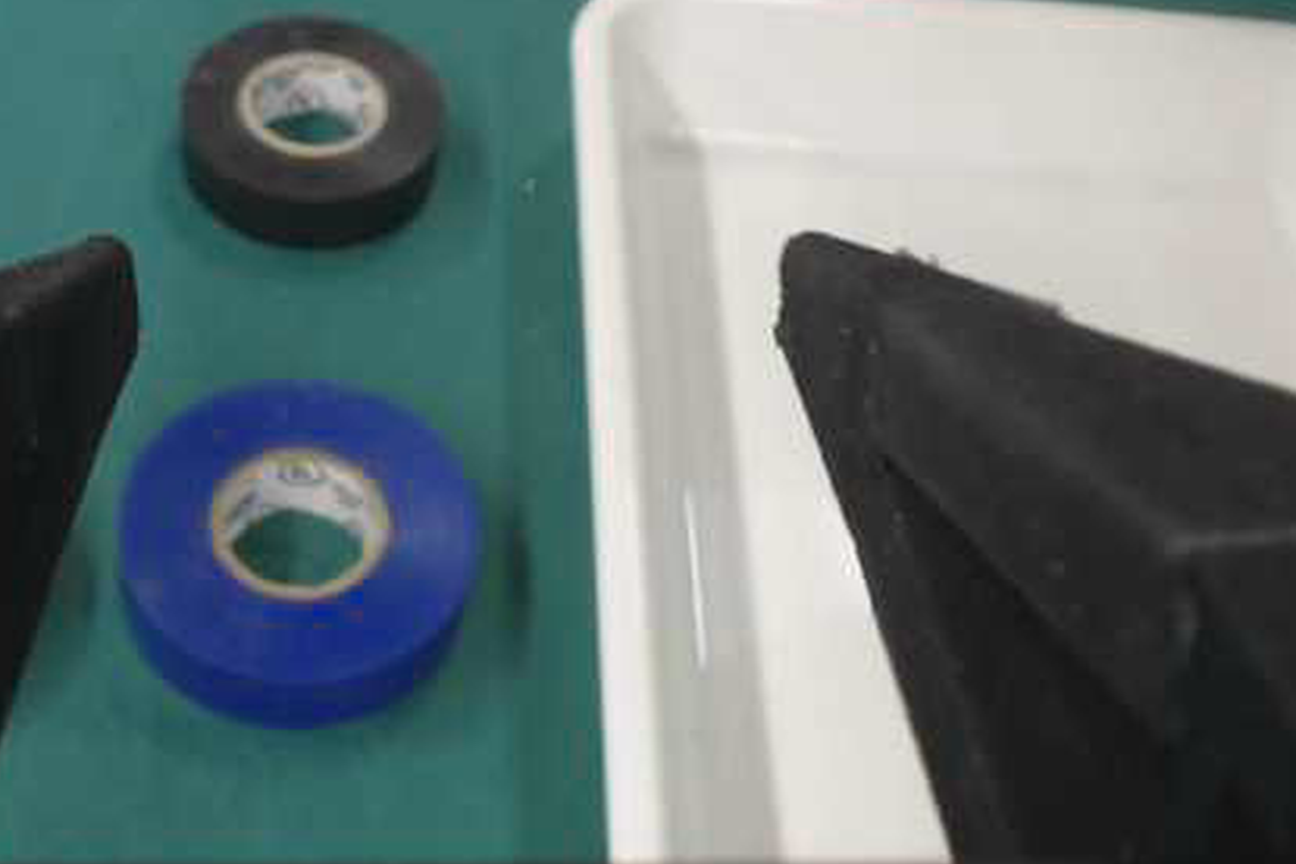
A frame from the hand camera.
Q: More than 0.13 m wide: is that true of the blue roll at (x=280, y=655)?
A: No
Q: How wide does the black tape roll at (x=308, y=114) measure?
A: Looks like 0.063 m.
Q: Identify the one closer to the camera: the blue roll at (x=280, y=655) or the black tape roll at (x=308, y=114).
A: The blue roll.
